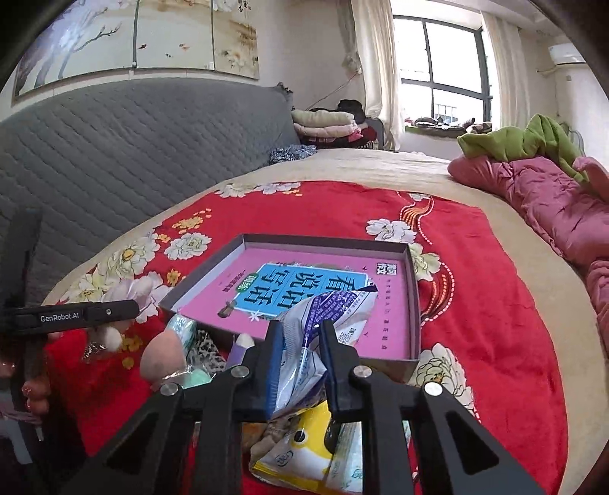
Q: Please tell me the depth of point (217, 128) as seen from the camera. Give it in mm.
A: About 922 mm.
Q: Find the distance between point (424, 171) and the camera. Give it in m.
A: Approximately 0.969 m.
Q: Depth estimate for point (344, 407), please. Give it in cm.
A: 6.3 cm or so.
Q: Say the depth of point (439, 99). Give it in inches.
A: Roughly 89.2 in.
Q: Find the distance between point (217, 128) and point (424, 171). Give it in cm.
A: 102.2 cm
